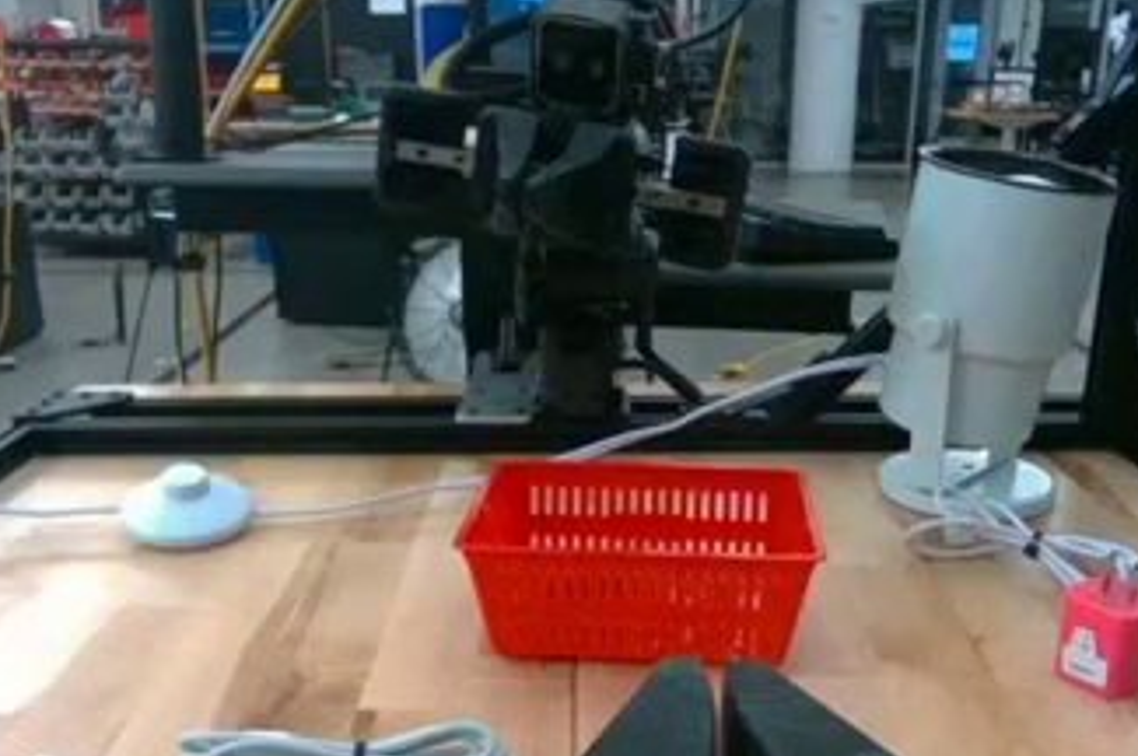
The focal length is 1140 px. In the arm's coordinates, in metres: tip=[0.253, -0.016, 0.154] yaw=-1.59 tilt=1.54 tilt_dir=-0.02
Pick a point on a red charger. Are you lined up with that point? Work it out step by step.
Red charger: pixel (1111, 610)
Spot straight below the gripper: below the picture
Error right in the picture ≈ 0.202 m
Error up in the picture ≈ 0.335 m
Picture right, in the arm's axes = (cos(yaw), sin(yaw)) = (cos(-1.59), sin(-1.59)) = (-0.019, -1.000)
Picture up, in the arm's axes = (-sin(yaw), cos(yaw)) = (1.000, -0.019)
Move = error right × picture right + error up × picture up = 0.202 × (-0.019, -1.000) + 0.335 × (1.000, -0.019) = (0.331, -0.208) m
New position = tip + move = (0.253, -0.016) + (0.331, -0.208) = (0.584, -0.224) m
Distance to move = √(0.331² + (-0.208)²) = 0.391 m
Lined up (within 0.02 m)? 0.391 ≥ 0.02, so no
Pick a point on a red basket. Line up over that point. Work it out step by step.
Red basket: pixel (646, 565)
Spot straight below the gripper: below the picture
Error right in the picture ≈ 0.004 m
Error up in the picture ≈ 0.352 m
Picture right, in the arm's axes = (cos(yaw), sin(yaw)) = (cos(-1.59), sin(-1.59)) = (-0.019, -1.000)
Picture up, in the arm's axes = (-sin(yaw), cos(yaw)) = (1.000, -0.019)
Move = error right × picture right + error up × picture up = 0.004 × (-0.019, -1.000) + 0.352 × (1.000, -0.019) = (0.352, -0.011) m
New position = tip + move = (0.253, -0.016) + (0.352, -0.011) = (0.605, -0.027) m
Distance to move = √(0.352² + (-0.011)²) = 0.352 m
Lined up before moving (within 0.02 m)? 0.352 ≥ 0.02, so no
